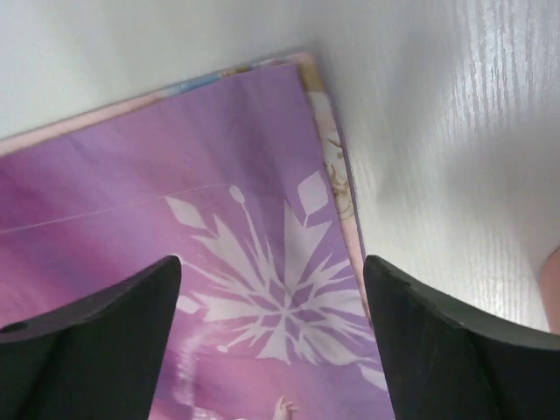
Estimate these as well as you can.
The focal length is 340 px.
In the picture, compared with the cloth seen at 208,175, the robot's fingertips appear lower.
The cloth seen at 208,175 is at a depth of 0.181 m.
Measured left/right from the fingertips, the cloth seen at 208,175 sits 0.034 m to the left.
